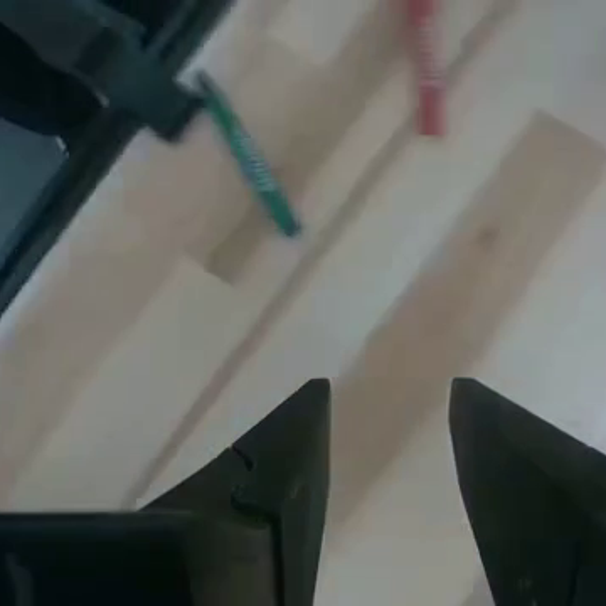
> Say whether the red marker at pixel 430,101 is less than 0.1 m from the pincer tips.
No.
